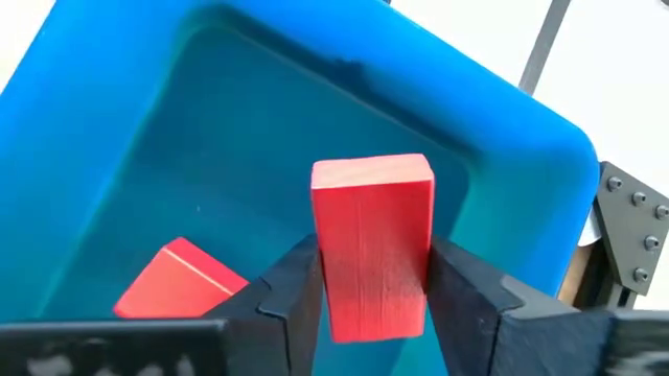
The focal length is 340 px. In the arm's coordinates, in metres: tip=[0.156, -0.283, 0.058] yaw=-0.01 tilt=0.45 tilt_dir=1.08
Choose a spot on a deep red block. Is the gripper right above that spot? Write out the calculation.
Deep red block: pixel (373, 245)
Where the gripper would land: (373, 246)
Gap right in the picture ≈ -0.006 m
Gap up in the picture ≈ 0.003 m
Picture right, in the arm's axes = (cos(yaw), sin(yaw)) = (cos(-0.01), sin(-0.01)) = (1.000, -0.010)
Picture up, in the arm's axes = (-sin(yaw), cos(yaw)) = (0.010, 1.000)
Move = gap right × picture right + gap up × picture up = -0.006 × (1.000, -0.010) + 0.003 × (0.010, 1.000) = (-0.006, 0.003) m
New position = tip + move = (0.156, -0.283) + (-0.006, 0.003) = (0.150, -0.280) m
Length of the move = √((-0.006)² + 0.003²) = 0.007 m
Lined up (within 0.02 m)? 0.007 < 0.02, so yes
